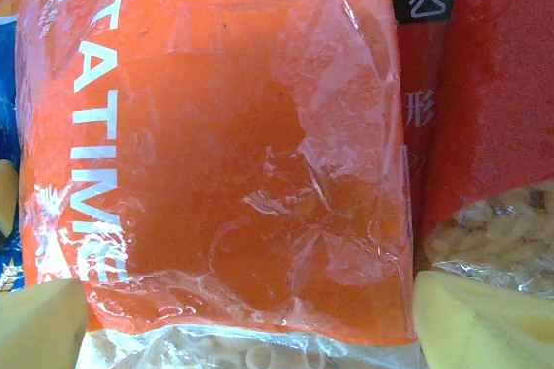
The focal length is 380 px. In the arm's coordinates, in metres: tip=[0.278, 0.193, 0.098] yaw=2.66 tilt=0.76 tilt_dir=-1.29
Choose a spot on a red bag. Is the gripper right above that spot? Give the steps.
Red bag: at (505, 54)
Going straight down, the gripper lands at: (251, 292)
Gap right in the picture ≈ 0.056 m
Gap up in the picture ≈ 0.055 m
Picture right, in the arm's axes = (cos(yaw), sin(yaw)) = (cos(2.66), sin(2.66)) = (-0.886, 0.463)
Picture up, in the arm's axes = (-sin(yaw), cos(yaw)) = (-0.463, -0.886)
Move = gap right * picture right + gap up * picture up = 0.056 * (-0.886, 0.463) + 0.055 * (-0.463, -0.886) = (-0.075, -0.023) m
Goal = tip + move = (0.278, 0.193) + (-0.075, -0.023) = (0.203, 0.170) m
Distance to move = sqrt((-0.075)^2 + (-0.023)^2) = 0.078 m
Lined up (within 0.02 m)? 0.078 >= 0.02, so no
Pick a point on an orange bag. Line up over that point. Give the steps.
Orange bag: at (239, 133)
Going straight down, the gripper lands at: (251, 292)
Gap right in the picture ≈ 0.002 m
Gap up in the picture ≈ 0.039 m
Picture right, in the arm's axes = (cos(yaw), sin(yaw)) = (cos(2.66), sin(2.66)) = (-0.886, 0.463)
Picture up, in the arm's axes = (-sin(yaw), cos(yaw)) = (-0.463, -0.886)
Move = gap right * picture right + gap up * picture up = 0.002 * (-0.886, 0.463) + 0.039 * (-0.463, -0.886) = (-0.020, -0.034) m
Goal = tip + move = (0.278, 0.193) + (-0.020, -0.034) = (0.258, 0.159) m
Distance to move = sqrt((-0.020)^2 + (-0.034)^2) = 0.039 m
Lined up to begin with (within 0.02 m)? 0.039 >= 0.02, so no
